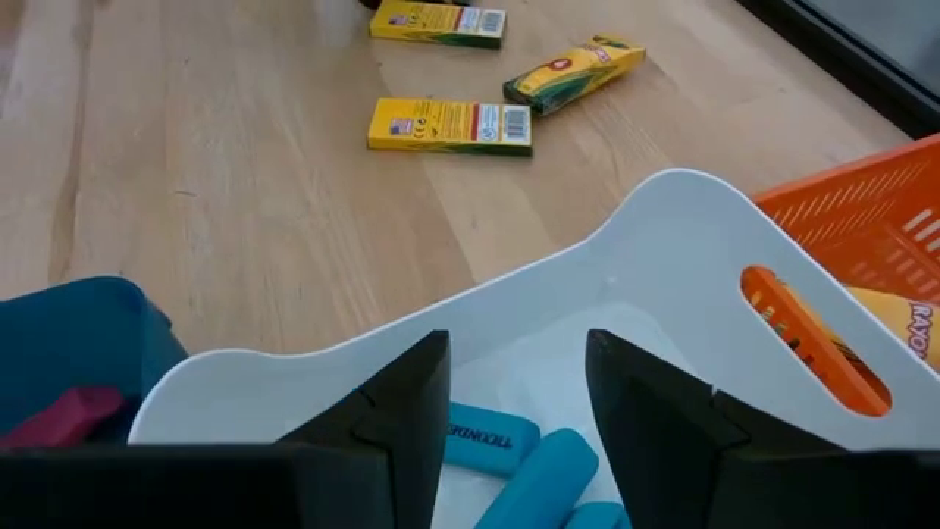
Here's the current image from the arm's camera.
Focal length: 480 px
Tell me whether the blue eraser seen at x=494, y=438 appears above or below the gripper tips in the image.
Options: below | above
below
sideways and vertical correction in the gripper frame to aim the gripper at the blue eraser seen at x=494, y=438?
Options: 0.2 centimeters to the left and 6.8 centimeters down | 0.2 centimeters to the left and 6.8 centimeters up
0.2 centimeters to the left and 6.8 centimeters down
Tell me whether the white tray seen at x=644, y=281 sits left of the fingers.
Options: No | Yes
No
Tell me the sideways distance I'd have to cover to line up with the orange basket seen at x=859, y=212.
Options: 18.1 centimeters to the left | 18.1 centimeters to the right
18.1 centimeters to the right
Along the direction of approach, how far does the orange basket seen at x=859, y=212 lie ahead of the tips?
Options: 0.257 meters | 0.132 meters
0.132 meters
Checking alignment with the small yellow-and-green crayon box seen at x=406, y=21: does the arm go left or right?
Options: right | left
left
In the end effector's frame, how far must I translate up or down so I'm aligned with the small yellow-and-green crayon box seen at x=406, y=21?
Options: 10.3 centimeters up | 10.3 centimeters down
10.3 centimeters up
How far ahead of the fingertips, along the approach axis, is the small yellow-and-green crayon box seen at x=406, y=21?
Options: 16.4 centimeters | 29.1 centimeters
29.1 centimeters
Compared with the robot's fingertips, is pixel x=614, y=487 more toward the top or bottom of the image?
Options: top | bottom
bottom
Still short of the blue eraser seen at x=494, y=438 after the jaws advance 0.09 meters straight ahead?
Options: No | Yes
No
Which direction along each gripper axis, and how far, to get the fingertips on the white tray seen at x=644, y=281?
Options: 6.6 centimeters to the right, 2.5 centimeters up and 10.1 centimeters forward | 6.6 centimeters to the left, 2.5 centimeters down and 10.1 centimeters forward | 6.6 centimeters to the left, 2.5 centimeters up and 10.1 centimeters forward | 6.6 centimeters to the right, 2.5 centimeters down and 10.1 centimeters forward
6.6 centimeters to the right, 2.5 centimeters down and 10.1 centimeters forward
